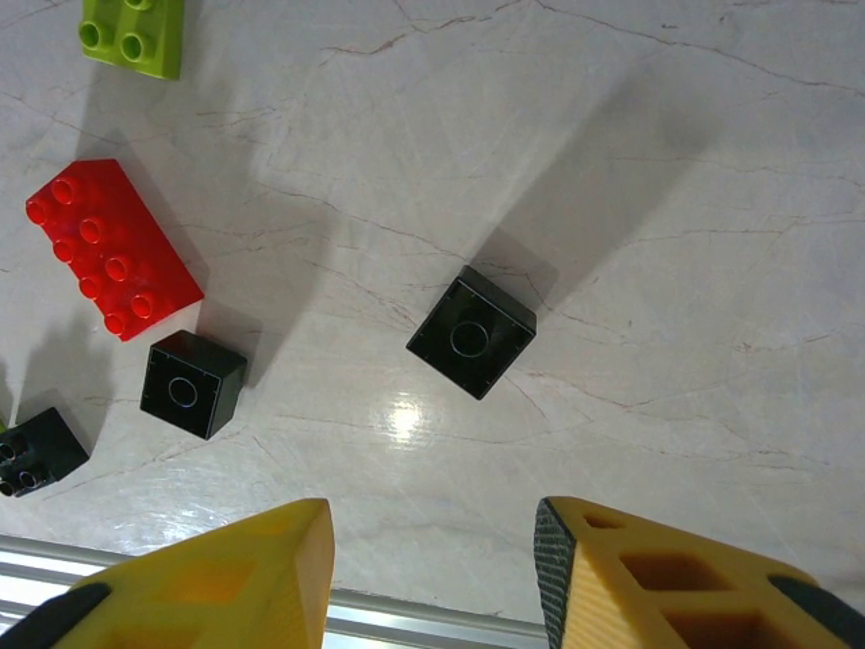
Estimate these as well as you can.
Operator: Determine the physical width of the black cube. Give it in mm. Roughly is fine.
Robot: approx. 31 millimetres
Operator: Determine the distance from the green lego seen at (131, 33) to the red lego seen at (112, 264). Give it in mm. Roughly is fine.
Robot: approx. 79 millimetres
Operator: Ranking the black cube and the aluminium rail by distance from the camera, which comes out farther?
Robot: the aluminium rail
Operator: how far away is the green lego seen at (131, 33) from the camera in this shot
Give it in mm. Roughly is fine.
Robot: approx. 174 millimetres
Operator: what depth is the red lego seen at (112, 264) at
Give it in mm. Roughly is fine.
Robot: approx. 196 millimetres
